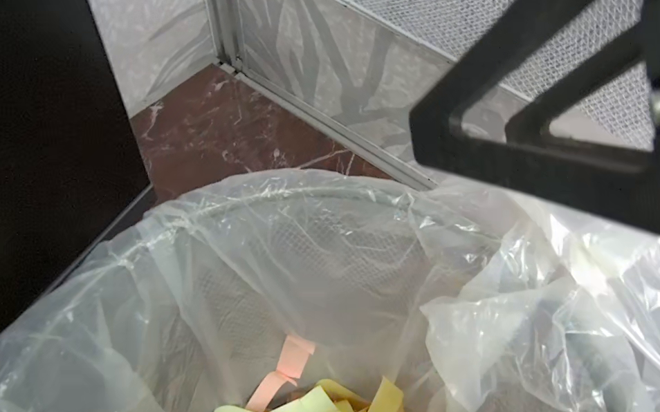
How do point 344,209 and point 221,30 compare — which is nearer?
point 344,209

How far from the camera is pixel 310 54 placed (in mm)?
674

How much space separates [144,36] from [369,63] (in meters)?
0.29

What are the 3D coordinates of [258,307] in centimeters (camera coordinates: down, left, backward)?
(5.2, 3.8, -25.0)

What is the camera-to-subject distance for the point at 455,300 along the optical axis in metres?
0.20

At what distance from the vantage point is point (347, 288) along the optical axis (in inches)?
10.10

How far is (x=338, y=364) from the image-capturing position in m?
0.32

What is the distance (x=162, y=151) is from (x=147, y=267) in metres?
0.43

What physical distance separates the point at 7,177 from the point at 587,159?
25.7cm

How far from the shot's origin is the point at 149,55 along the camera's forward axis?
66.9 centimetres

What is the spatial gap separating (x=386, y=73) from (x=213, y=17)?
0.27 m

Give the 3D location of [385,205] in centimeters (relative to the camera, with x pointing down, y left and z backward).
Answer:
(0.1, -2.7, -21.8)

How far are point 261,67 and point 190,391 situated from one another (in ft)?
1.88

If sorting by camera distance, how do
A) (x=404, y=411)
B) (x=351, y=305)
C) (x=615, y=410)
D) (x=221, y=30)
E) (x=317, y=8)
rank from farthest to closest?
(x=221, y=30) > (x=317, y=8) > (x=404, y=411) > (x=351, y=305) > (x=615, y=410)

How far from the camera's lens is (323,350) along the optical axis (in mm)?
301

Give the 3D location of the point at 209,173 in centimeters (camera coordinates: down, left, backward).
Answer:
(-3.4, 14.2, -58.6)

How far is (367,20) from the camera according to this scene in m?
0.58

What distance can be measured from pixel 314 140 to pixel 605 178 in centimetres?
54.2

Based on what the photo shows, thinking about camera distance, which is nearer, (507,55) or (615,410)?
(507,55)

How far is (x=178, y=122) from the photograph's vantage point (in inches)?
24.96

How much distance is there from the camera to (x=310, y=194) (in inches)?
8.61

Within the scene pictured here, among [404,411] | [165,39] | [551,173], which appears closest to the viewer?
[551,173]

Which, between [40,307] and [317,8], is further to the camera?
[317,8]
